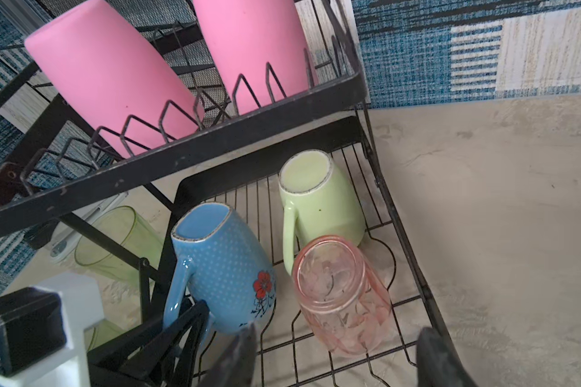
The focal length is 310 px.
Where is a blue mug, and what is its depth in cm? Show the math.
Pixel: (225, 270)
Edge pixels: (217, 330), (228, 206)
Size in the image = √((228 - 217)² + (330 - 206)²) = 124 px
Physical size ≈ 11.6 cm
Depth = focal length · physical size / size in the image = 310 · 11.6 / 124 = 29.0 cm
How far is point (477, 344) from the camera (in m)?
0.291
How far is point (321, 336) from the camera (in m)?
0.279
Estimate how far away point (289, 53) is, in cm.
23.2
